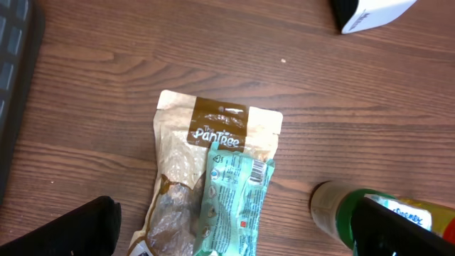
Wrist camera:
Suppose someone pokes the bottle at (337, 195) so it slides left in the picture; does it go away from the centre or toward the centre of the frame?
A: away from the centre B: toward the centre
B
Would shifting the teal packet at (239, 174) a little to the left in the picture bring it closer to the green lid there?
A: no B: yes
A
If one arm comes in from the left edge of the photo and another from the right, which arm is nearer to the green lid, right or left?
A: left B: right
B
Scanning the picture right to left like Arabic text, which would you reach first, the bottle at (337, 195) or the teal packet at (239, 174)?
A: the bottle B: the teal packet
A
